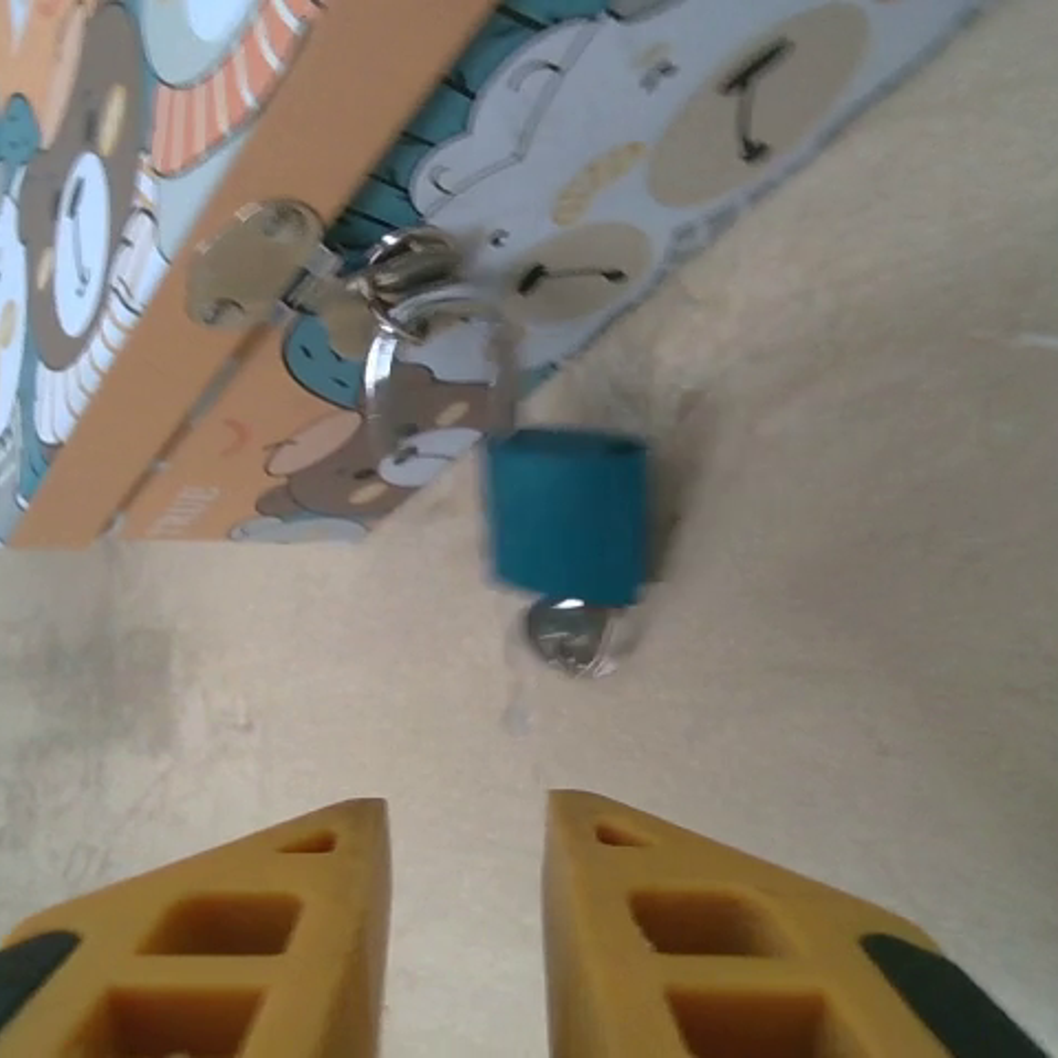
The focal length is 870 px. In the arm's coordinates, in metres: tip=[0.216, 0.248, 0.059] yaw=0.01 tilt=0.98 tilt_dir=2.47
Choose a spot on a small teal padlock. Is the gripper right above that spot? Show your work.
Small teal padlock: at (565, 486)
Going straight down, the gripper lands at: (720, 779)
Offset right in the image ≈ -0.012 m
Offset up in the image ≈ 0.041 m
Image right, in the arm's axes = (cos(yaw), sin(yaw)) = (cos(0.01), sin(0.01)) = (1.000, 0.010)
Image up, in the arm's axes = (-sin(yaw), cos(yaw)) = (-0.010, 1.000)
Move = offset right · image right + offset up · image up = -0.012 · (1.000, 0.010) + 0.041 · (-0.010, 1.000) = (-0.012, 0.041) m
New position = tip + move = (0.216, 0.248) + (-0.012, 0.041) = (0.204, 0.289) m
Length of the move = √((-0.012)² + 0.041²) = 0.043 m
Lined up (within 0.02 m)? 0.043 ≥ 0.02, so no
